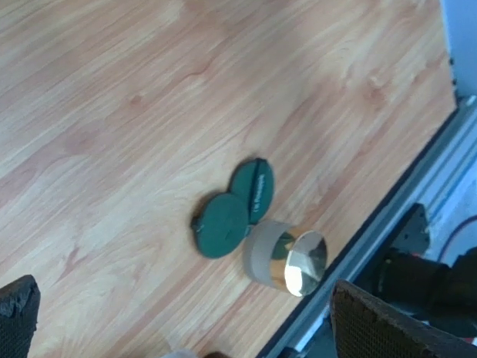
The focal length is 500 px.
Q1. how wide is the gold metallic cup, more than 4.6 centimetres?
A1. Yep.

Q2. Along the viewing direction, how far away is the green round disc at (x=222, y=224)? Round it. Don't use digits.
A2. Thirty-nine centimetres.

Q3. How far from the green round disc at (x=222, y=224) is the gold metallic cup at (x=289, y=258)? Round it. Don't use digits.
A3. Six centimetres.

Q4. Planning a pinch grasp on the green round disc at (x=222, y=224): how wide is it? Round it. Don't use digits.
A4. Five centimetres.

